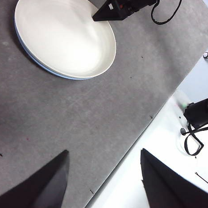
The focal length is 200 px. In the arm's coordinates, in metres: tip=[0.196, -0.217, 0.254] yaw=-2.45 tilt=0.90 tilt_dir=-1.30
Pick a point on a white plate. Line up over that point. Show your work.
White plate: pixel (65, 38)
Going straight down, the gripper lands at: (37, 183)
Gap right in the picture ~ 0.016 m
Gap up in the picture ~ 0.280 m
Picture right, in the arm's axes = (cos(yaw), sin(yaw)) = (cos(-2.45), sin(-2.45)) = (-0.770, -0.638)
Picture up, in the arm's axes = (-sin(yaw), cos(yaw)) = (0.638, -0.770)
Move = gap right * picture right + gap up * picture up = 0.016 * (-0.770, -0.638) + 0.280 * (0.638, -0.770) = (0.166, -0.226) m
Goal = tip + move = (0.196, -0.217) + (0.166, -0.226) = (0.362, -0.443) m
Distance to move = sqrt(0.166**2 + (-0.226)**2) = 0.280 m
Lined up already (within 0.02 m)? 0.280 >= 0.02, so no
